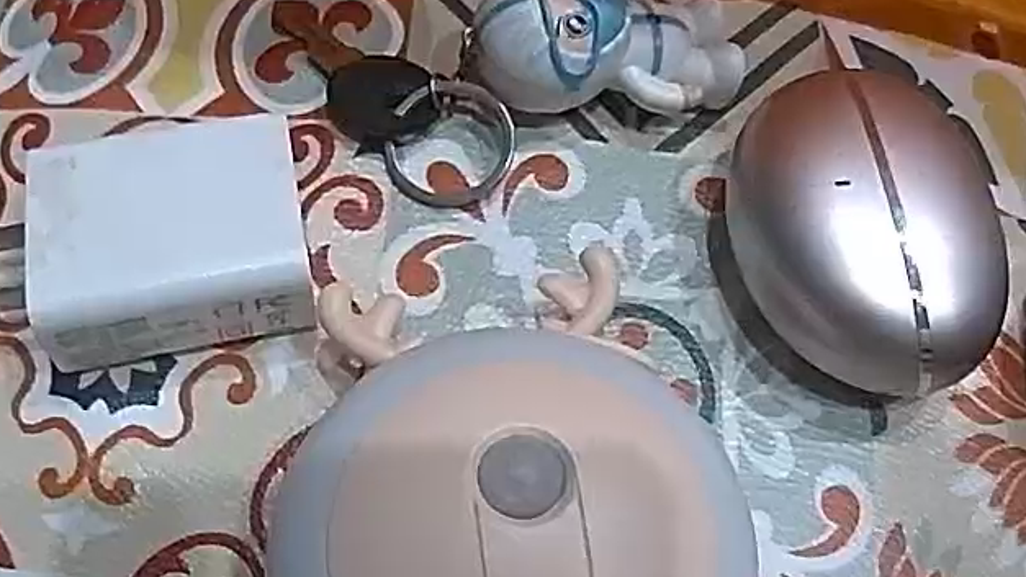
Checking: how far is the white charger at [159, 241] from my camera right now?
156 millimetres
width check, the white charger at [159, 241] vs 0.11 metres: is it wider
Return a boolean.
False
